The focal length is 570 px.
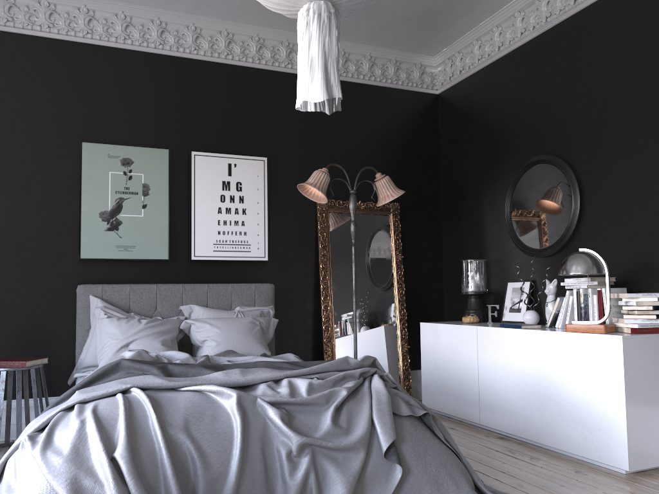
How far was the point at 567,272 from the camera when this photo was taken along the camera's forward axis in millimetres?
3965

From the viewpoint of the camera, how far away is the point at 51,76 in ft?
16.8

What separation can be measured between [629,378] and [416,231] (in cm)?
321

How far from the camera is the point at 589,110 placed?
4686mm

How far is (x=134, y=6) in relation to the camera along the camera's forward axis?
5.34 metres

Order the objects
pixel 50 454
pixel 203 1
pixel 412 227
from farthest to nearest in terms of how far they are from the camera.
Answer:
1. pixel 412 227
2. pixel 203 1
3. pixel 50 454

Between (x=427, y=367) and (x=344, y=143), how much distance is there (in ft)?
8.30

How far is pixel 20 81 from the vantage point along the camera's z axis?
502cm

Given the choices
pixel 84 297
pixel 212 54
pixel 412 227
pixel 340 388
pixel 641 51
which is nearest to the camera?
pixel 340 388

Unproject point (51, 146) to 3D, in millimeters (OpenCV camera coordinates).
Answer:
(-2473, -993, 5082)

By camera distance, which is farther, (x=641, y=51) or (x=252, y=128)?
(x=252, y=128)

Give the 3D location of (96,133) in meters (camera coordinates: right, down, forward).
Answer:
(-2.14, -1.15, 5.23)

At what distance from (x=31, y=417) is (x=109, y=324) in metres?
1.13

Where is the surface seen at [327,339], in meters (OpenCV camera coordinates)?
(-0.02, 0.82, 5.81)

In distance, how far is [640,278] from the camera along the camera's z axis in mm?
4230

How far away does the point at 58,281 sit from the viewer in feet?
16.5

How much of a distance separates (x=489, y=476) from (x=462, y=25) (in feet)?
14.4

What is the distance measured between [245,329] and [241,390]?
5.78ft

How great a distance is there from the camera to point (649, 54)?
4.19 meters

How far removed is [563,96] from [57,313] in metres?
4.80

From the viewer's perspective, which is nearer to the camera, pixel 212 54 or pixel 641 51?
pixel 641 51

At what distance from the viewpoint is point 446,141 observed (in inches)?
258

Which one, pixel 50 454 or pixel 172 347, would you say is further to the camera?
pixel 172 347
